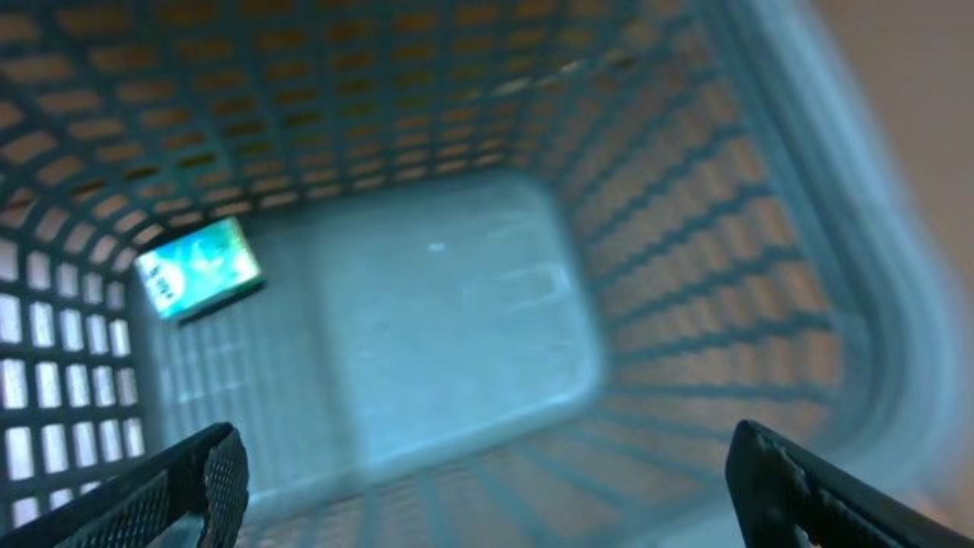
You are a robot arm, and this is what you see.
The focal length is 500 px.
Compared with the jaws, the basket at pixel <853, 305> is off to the right.
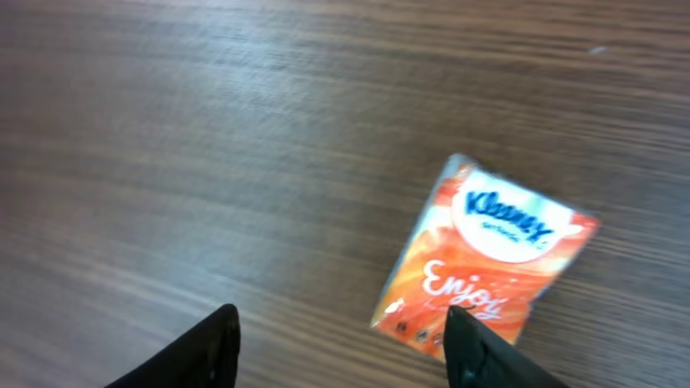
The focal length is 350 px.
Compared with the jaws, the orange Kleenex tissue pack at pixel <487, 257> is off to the right.
